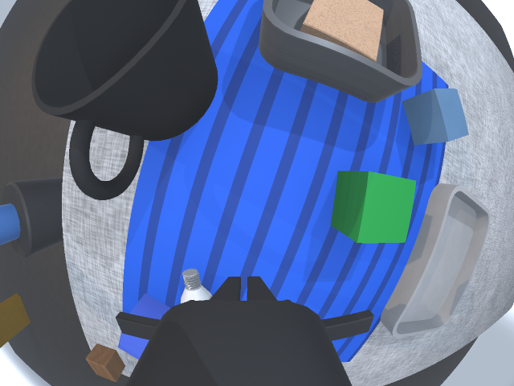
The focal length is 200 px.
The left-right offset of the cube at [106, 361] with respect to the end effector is 16 centimeters left.
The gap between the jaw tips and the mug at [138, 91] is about 11 centimeters.
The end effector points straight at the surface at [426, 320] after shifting 23 centimeters right and 12 centimeters down.
